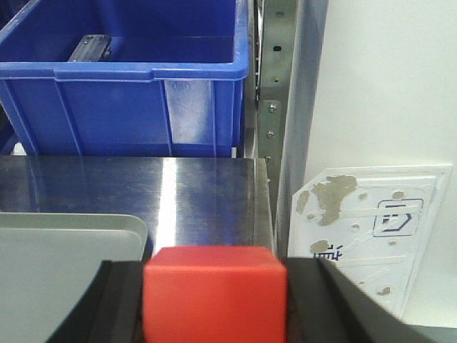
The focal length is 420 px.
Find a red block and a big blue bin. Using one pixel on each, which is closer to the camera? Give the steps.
Red block: at (215, 298), depth: about 9.3 cm
Big blue bin: at (163, 96), depth: about 53.7 cm
Comparison: 9.3 < 53.7
Closer: red block
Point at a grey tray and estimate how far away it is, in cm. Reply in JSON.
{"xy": [20, 270], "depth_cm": 42.1}
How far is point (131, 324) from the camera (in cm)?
8.6
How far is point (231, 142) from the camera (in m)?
0.589
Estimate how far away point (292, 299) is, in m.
0.094
